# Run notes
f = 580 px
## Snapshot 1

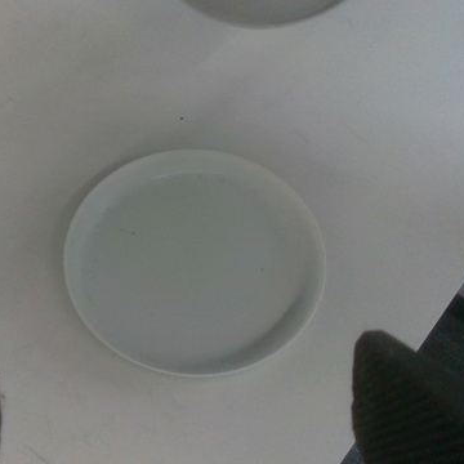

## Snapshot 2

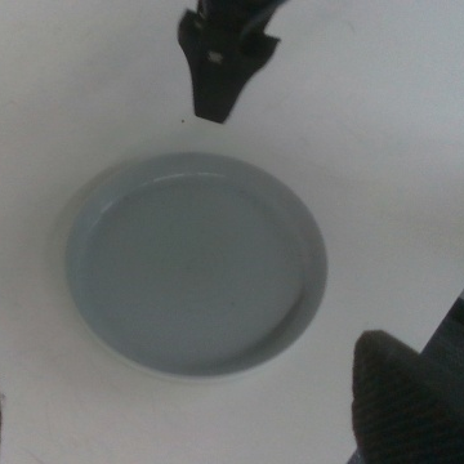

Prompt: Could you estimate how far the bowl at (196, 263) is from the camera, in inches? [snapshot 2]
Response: The depth is 17.3 inches.

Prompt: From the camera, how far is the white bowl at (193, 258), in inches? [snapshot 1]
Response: 17.4 inches, roughly.

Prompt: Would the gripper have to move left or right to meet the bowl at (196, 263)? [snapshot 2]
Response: That's right.

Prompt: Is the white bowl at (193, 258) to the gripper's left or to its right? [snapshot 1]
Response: Easy: right.

